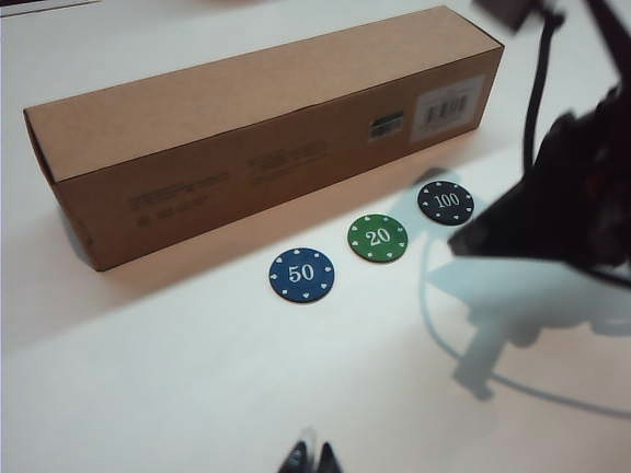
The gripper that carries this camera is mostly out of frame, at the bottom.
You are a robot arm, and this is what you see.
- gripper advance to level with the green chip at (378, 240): 217 millimetres.
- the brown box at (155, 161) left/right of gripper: Left.
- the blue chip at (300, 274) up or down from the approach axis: Down.
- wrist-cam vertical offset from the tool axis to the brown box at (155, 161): Up: 3 millimetres.
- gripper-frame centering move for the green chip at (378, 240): Right: 19 millimetres / down: 59 millimetres.
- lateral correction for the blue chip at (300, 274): Left.
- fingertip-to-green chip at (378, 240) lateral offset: Right: 19 millimetres.
